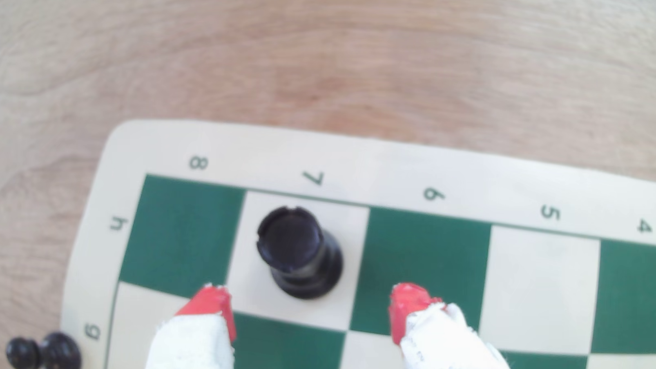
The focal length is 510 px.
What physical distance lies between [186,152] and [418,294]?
0.091 metres

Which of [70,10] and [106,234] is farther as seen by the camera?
[70,10]

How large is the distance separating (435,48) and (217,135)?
3.15 inches

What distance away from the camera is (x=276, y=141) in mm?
159

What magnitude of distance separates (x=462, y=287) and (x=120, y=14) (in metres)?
0.173

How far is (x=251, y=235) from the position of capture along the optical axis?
5.88 inches

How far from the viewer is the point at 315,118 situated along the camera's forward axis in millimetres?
161

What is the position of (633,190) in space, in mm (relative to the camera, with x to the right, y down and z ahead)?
(103, 1, 143)

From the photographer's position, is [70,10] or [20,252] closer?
[20,252]

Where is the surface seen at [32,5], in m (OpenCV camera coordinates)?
(-0.158, -0.097, 0.202)

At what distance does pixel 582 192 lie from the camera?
14.4 cm

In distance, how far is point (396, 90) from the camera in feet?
0.533

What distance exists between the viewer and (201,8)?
18.3 cm

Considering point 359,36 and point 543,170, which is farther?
point 359,36

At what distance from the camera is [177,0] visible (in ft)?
0.612

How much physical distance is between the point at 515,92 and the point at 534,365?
3.54 inches

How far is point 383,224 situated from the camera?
0.147m

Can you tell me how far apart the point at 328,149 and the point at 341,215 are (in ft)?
0.071

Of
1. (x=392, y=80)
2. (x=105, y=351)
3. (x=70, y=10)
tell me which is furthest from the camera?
(x=70, y=10)

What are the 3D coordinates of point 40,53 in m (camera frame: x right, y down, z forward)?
(-0.135, -0.062, 0.188)

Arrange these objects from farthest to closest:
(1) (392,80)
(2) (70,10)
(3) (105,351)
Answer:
(2) (70,10), (1) (392,80), (3) (105,351)

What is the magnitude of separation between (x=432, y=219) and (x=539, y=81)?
2.55 inches

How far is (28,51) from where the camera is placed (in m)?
0.190
